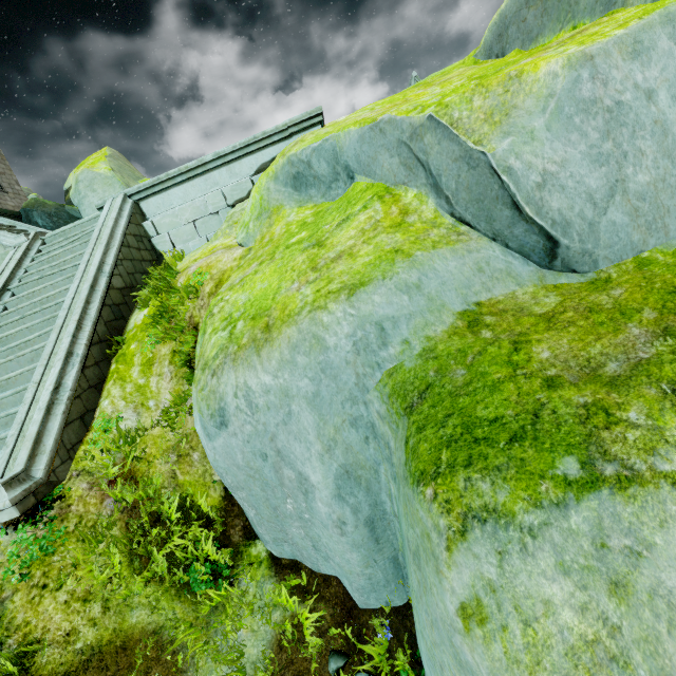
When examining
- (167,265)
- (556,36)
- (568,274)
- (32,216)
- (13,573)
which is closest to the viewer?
(568,274)

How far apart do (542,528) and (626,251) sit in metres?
2.30

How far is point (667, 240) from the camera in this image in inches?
105

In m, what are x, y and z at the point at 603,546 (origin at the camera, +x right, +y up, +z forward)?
(1.34, -1.05, 1.70)

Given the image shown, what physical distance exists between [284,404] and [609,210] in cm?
312

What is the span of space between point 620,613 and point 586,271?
2349 millimetres

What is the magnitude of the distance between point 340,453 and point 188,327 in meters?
3.81

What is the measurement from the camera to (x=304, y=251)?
165 inches

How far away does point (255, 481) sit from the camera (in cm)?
343

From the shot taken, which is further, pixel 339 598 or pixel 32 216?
pixel 32 216

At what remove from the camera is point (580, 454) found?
6.16 ft

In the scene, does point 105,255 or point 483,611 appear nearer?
point 483,611

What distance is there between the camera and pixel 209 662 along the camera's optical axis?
3348 mm

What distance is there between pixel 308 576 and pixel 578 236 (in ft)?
14.0

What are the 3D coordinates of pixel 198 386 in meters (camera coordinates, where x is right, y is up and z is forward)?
(-1.53, -0.52, 3.69)

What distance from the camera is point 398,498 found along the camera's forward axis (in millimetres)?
2707

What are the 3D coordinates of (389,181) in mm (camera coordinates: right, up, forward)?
(634, 1941, 4184)

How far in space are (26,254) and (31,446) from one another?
6.35 meters

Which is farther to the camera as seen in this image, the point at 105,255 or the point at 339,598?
the point at 105,255

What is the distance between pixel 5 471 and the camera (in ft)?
13.6

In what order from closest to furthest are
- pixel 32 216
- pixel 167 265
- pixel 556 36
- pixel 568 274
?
1. pixel 568 274
2. pixel 556 36
3. pixel 167 265
4. pixel 32 216

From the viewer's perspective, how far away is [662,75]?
8.43ft

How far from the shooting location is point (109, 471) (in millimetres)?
4395
